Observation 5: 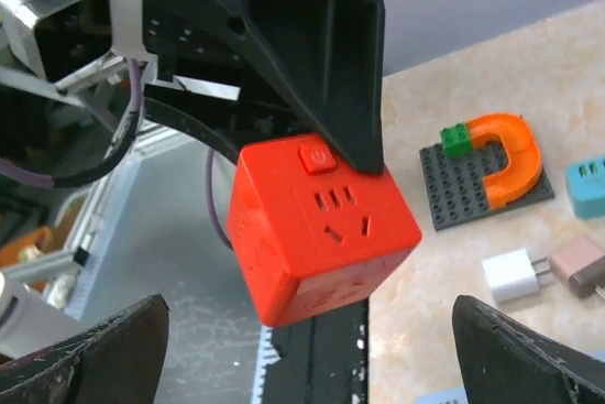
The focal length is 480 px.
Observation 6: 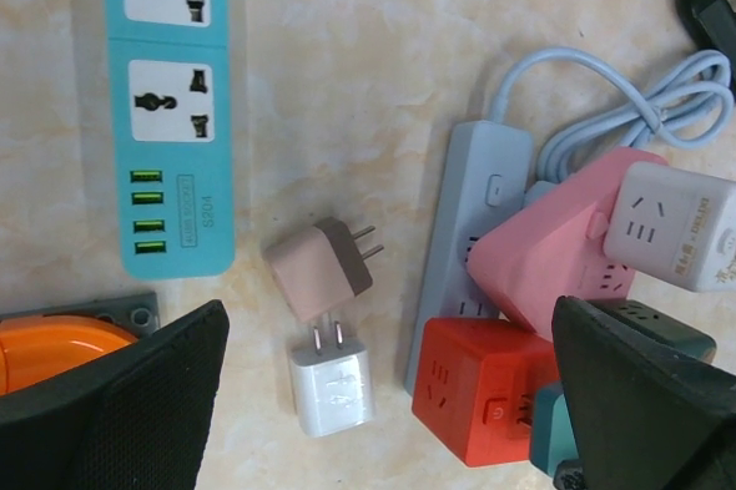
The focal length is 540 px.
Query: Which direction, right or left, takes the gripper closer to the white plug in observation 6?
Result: Right.
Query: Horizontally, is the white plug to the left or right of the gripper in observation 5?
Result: Right.
